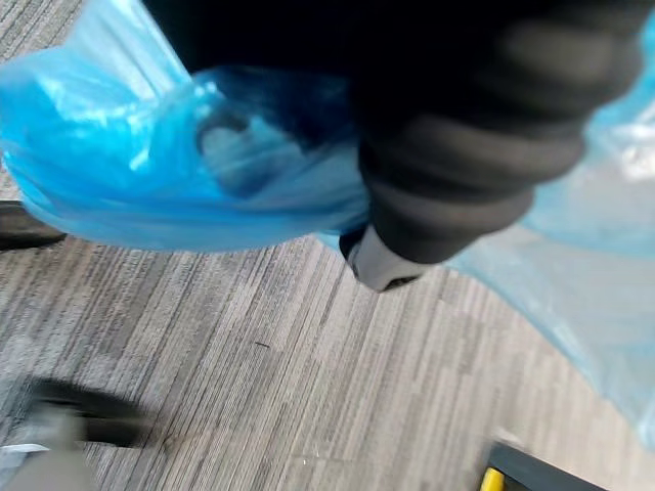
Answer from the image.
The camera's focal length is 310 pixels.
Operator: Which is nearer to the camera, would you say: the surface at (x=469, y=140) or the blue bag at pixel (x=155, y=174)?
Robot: the surface at (x=469, y=140)
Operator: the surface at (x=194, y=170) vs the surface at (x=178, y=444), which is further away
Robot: the surface at (x=178, y=444)
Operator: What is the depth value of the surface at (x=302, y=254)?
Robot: 68.9 cm
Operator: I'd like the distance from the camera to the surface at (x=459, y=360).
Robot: 101.2 cm
